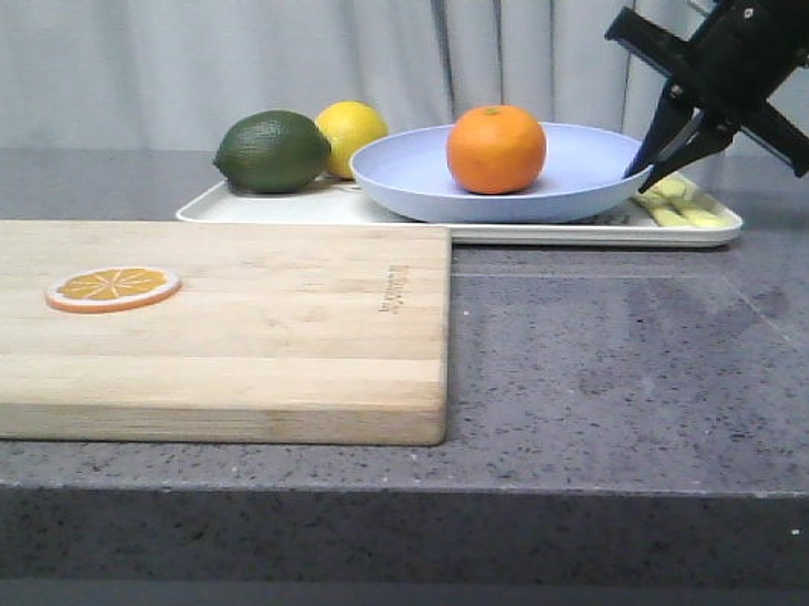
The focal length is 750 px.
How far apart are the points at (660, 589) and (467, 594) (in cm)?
7.2
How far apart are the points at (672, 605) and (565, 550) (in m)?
0.064
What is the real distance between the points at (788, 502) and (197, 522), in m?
0.192
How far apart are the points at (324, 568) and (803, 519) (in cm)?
15.9
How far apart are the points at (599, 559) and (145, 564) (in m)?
0.153
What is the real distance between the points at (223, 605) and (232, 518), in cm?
5.8
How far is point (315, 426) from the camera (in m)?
0.260
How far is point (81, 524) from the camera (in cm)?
24.9
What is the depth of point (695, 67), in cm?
48.1
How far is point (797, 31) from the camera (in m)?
0.442
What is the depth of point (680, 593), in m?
0.282
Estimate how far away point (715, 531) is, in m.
0.247
